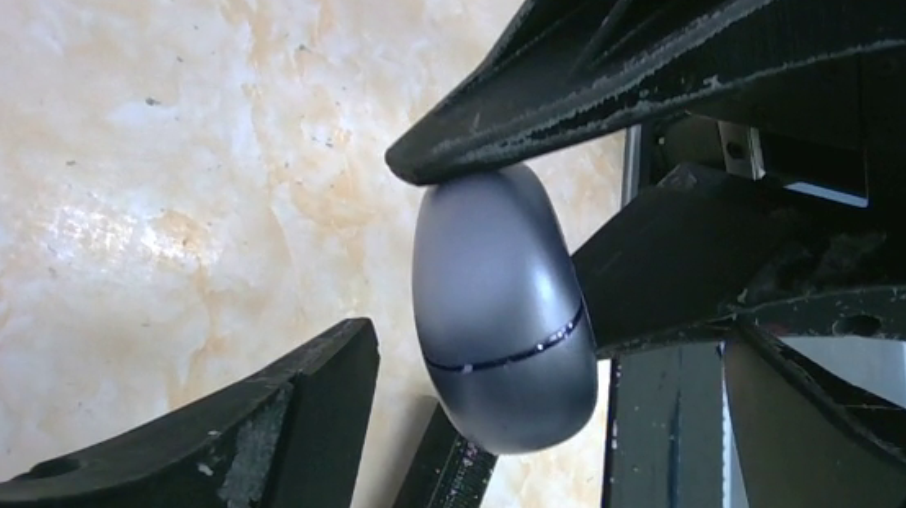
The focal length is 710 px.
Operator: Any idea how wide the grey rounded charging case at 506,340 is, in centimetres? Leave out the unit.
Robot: 2.8
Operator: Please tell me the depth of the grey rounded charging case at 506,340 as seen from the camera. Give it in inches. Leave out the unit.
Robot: 4.3
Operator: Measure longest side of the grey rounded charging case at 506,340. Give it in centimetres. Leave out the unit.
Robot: 4.8
